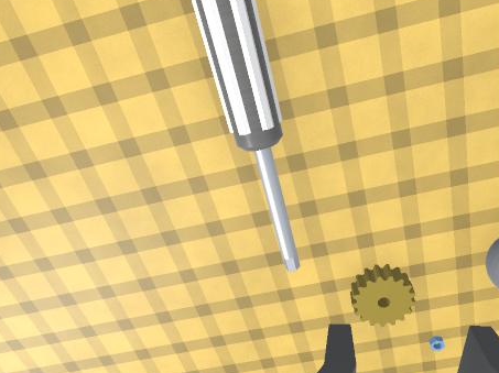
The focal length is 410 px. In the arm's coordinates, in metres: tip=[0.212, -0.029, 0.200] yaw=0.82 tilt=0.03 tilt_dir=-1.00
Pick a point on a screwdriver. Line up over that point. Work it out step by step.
Screwdriver: pixel (245, 84)
Where the gripper would land: (358, 183)
Offset right in the picture ≈ -0.060 m
Offset up in the picture ≈ 0.059 m
Picture right, in the arm's axes = (cos(yaw), sin(yaw)) = (cos(0.82), sin(0.82)) = (0.682, 0.731)
Picture up, in the arm's axes = (-sin(yaw), cos(yaw)) = (-0.731, 0.682)
Move = offset right · picture right + offset up · picture up = -0.060 · (0.682, 0.731) + 0.059 · (-0.731, 0.682) = (-0.084, -0.004) m
Target = tip + move = (0.212, -0.029) + (-0.084, -0.004) = (0.128, -0.033) m
Distance to move = √((-0.084)² + (-0.004)²) = 0.084 m
Lined up before the move (within 0.02 m)? 0.084 ≥ 0.02, so no
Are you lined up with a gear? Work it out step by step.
Gear: pixel (379, 287)
Where the gripper would land: (358, 183)
Offset right in the picture ≈ 0.017 m
Offset up in the picture ≈ -0.065 m
Picture right, in the arm's axes = (cos(yaw), sin(yaw)) = (cos(0.82), sin(0.82)) = (0.682, 0.731)
Picture up, in the arm's axes = (-sin(yaw), cos(yaw)) = (-0.731, 0.682)
Move = offset right · picture right + offset up · picture up = 0.017 · (0.682, 0.731) + (-0.065) · (-0.731, 0.682) = (0.059, -0.032) m
Target = tip + move = (0.212, -0.029) + (0.059, -0.032) = (0.271, -0.061) m
Distance to move = √(0.059² + (-0.032)²) = 0.067 m
Lined up (within 0.02 m)? 0.067 ≥ 0.02, so no
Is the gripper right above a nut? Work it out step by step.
Nut: pixel (437, 346)
Where the gripper would land: (358, 183)
Offset right in the picture ≈ 0.068 m
Offset up in the picture ≈ -0.125 m
Picture right, in the arm's axes = (cos(yaw), sin(yaw)) = (cos(0.82), sin(0.82)) = (0.682, 0.731)
Picture up, in the arm's axes = (-sin(yaw), cos(yaw)) = (-0.731, 0.682)
Move = offset right · picture right + offset up · picture up = 0.068 · (0.682, 0.731) + (-0.125) · (-0.731, 0.682) = (0.138, -0.036) m
Target = tip + move = (0.212, -0.029) + (0.138, -0.036) = (0.350, -0.065) m
Distance to move = √(0.138² + (-0.036)²) = 0.143 m
Lined up (within 0.02 m)? 0.143 ≥ 0.02, so no
